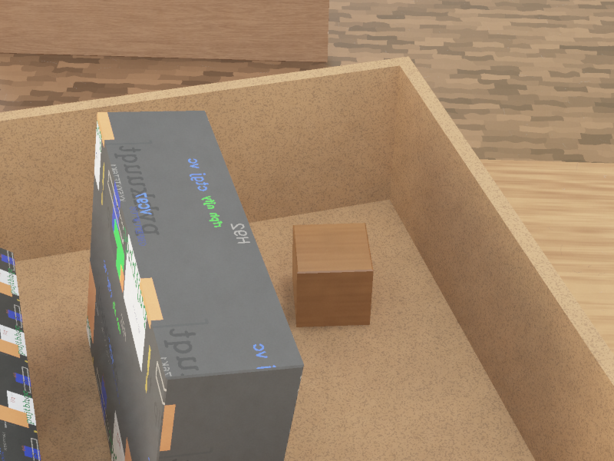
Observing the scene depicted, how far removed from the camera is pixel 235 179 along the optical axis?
2.646 ft

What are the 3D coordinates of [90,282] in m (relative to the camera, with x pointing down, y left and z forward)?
(0.032, 0.135, 0.703)

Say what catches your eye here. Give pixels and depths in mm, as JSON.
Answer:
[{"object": "block", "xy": [331, 274], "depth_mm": 722}]

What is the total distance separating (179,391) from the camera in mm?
486

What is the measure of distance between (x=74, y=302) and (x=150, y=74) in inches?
73.21

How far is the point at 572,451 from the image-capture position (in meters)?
0.61

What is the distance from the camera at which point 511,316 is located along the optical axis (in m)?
0.67

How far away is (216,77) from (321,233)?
1.86 metres

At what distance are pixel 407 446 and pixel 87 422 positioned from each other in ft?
0.63

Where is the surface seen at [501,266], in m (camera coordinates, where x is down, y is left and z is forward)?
(0.021, -0.115, 0.667)

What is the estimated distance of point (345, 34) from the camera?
272.4 centimetres

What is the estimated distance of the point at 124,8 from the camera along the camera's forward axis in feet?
8.35

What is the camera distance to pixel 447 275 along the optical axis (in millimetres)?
762

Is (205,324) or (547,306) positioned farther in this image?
(547,306)

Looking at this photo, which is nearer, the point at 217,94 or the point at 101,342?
the point at 101,342

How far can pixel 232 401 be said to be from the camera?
1.639ft

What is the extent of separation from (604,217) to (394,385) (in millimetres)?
243

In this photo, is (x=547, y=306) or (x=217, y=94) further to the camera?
(x=217, y=94)
